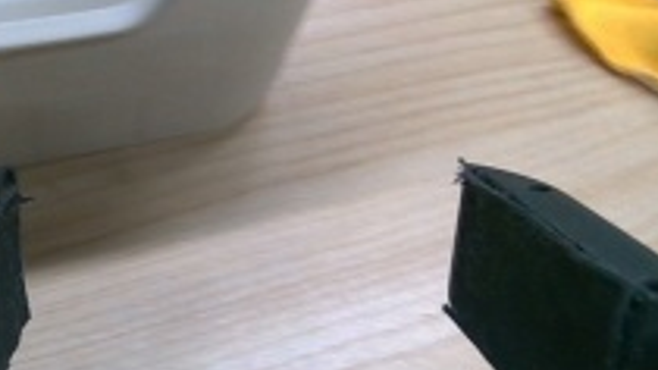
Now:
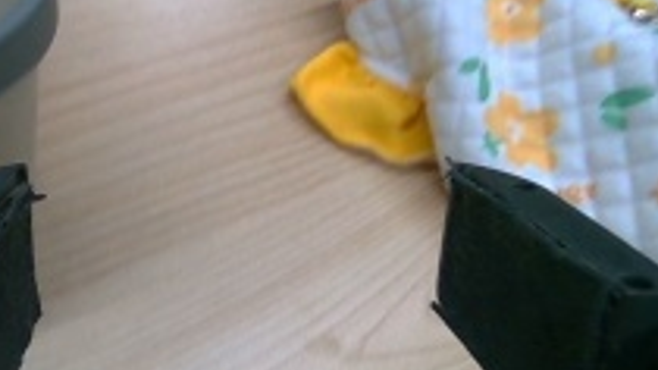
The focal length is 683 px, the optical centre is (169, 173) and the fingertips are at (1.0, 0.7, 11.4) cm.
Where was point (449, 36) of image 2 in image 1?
out of view
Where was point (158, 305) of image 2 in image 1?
[413, 207]
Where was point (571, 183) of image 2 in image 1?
out of view
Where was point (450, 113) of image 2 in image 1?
out of view
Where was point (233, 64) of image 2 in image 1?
out of view
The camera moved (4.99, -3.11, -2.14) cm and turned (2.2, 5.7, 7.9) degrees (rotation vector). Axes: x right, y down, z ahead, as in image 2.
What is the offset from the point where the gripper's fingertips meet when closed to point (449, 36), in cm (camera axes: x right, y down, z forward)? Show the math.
Same point in image 1: out of view, so can't triangulate
Depth ≈ 23.1 cm
Right of the camera = (x - centre x) × depth / focal length = (449 - 169) × 23.1 / 683 = 9.5 cm
Down from the camera = (y - centre y) × depth / focal length = (36 - 173) × 23.1 / 683 = -4.6 cm
Offset = (right, down, depth) - fingertips = (9.5, -4.6, 23.1) - (1.0, 0.7, 11.4) = (8.5, -5.3, 11.7) cm
If I closed now, would that point be between the fingertips? no
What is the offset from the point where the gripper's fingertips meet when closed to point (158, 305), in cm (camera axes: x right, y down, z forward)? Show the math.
Same point in image 1: (413, 207)
Lens distortion: small
Corrected for the turn = (413, 207) rotated by (-2.2, -5.7, -7.9) degrees = (343, 204)
Shift in x = 343 - 158 = 185 px
Pixels from centre = 343 - 169 = 174 px
Depth = (focal length × move right - pixels from centre × move ahead) / shift = (683 × 4.99 - 174 × (-2.14)) / 185 = (3408.17 - (-372.36)) / 185 = 3780.53 / 185 = 20.4 cm
Right of the camera = (x - centre x) × depth / focal length = (158 - 169) × 20.4 / 683 = -0.3 cm
Down from the camera = (y - centre y) × depth / focal length = (305 - 173) × 20.4 / 683 = 3.9 cm
Offset = (right, down, depth) - fingertips = (-0.3, 3.9, 20.4) - (1.0, 0.7, 11.4) = (-1.3, 3.2, 9.0) cm
If I closed now, would that point be between the fingertips? no
